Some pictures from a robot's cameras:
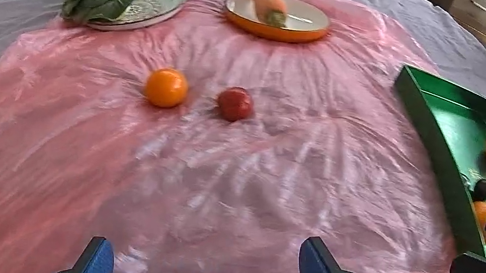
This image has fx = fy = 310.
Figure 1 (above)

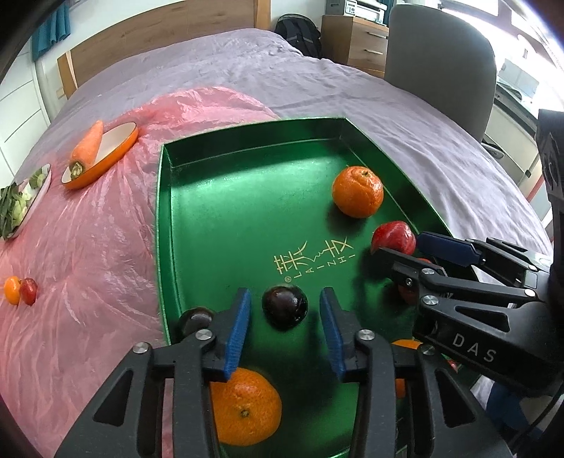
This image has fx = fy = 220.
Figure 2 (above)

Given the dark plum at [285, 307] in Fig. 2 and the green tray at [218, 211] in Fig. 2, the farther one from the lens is the green tray.
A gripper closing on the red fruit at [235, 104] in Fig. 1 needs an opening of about 35mm.
